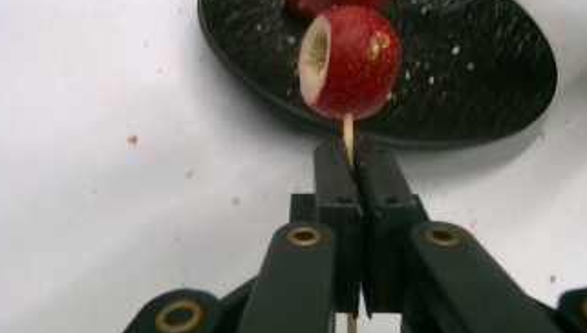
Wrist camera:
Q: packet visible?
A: No
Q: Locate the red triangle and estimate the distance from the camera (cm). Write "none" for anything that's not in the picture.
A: none
